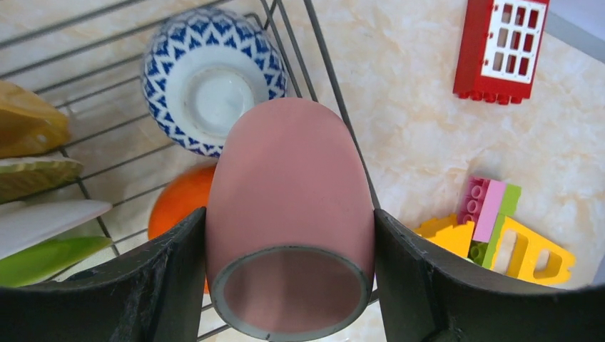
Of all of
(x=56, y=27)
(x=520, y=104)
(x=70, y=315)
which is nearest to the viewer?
(x=70, y=315)

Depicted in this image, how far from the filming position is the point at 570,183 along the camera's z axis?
0.36 metres

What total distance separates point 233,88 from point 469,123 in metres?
0.26

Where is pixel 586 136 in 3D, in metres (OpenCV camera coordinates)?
(0.330, -0.043, 0.355)

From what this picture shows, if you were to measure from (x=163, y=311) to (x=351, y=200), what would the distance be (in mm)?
72

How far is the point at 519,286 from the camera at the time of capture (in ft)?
0.21

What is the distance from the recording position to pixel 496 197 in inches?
12.19

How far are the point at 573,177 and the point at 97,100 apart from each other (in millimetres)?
514

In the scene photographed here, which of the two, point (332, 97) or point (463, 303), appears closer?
point (463, 303)

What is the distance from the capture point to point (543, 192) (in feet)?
1.17

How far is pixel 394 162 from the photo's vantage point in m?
0.32

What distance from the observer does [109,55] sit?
0.27 metres

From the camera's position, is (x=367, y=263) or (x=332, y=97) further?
(x=332, y=97)

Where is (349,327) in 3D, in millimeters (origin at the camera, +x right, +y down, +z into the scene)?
(51, 170, 337)

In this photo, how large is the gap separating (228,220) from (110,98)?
23.0cm

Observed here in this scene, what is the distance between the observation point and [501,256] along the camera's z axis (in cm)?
35.7

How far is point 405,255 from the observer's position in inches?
3.87
